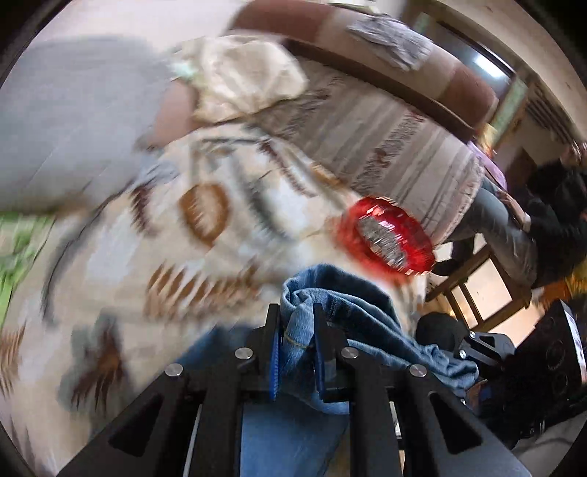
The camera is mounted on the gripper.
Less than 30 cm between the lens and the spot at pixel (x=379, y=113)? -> No.
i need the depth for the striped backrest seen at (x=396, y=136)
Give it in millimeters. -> Approx. 492 mm.
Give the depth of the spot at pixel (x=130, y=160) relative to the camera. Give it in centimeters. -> Approx. 28.8 cm.
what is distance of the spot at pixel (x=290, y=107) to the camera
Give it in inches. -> Approx. 22.8 in.
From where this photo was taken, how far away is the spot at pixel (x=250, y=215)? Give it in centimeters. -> Approx. 37.5 cm.
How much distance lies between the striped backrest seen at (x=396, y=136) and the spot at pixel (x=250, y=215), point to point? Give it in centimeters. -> Approx. 44.0 cm.
